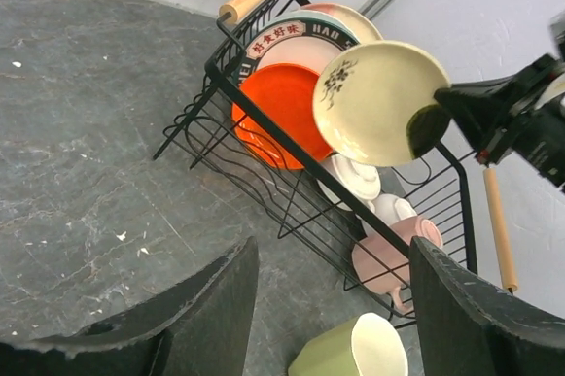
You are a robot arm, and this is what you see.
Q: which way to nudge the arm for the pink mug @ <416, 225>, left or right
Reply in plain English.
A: I'm going with right.
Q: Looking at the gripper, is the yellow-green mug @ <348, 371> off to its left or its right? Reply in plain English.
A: Right, judging by the image.
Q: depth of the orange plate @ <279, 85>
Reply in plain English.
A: Around 55.2 centimeters.
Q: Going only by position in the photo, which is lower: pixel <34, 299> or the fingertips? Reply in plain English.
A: In the photo, pixel <34, 299> appears lower than the fingertips.
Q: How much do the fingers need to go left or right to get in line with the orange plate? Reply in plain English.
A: Something like 7.4 centimeters to the left.
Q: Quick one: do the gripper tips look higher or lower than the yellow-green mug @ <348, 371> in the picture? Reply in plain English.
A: The gripper tips are higher in the picture.
